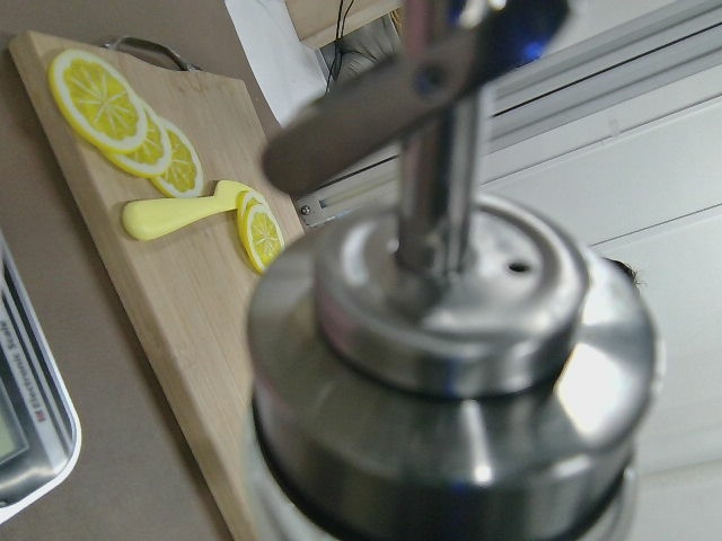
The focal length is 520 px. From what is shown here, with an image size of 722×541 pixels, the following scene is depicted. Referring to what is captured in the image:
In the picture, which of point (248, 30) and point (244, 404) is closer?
point (244, 404)

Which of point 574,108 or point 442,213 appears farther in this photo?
point 574,108

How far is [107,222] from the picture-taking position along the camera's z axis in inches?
10.76

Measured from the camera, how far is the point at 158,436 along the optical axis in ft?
0.907

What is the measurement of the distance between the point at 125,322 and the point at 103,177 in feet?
0.258

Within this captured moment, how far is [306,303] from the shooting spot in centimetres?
11.8

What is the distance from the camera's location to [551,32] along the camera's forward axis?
0.077 meters

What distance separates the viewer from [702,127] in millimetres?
2102

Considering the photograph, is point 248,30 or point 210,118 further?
point 248,30

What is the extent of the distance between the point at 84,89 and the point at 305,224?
283 millimetres

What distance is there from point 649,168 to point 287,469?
8.008 ft

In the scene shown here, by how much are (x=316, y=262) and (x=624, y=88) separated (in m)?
0.433

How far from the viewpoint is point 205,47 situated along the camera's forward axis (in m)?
0.471

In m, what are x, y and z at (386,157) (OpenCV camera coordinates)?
(0.023, -0.110, 0.512)

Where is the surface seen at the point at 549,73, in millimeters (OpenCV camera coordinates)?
(163, -170, 454)

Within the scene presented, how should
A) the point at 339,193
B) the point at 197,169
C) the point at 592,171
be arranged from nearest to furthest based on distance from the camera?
the point at 197,169
the point at 339,193
the point at 592,171

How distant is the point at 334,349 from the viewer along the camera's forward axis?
0.352ft

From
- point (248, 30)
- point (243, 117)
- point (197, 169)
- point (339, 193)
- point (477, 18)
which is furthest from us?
point (248, 30)

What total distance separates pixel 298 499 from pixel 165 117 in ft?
1.000

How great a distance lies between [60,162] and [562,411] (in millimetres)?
273

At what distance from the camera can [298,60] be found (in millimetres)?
1086

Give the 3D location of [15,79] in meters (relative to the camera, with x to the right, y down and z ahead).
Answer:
(-0.177, -0.097, 0.265)

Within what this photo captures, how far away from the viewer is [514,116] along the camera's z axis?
1.559 feet
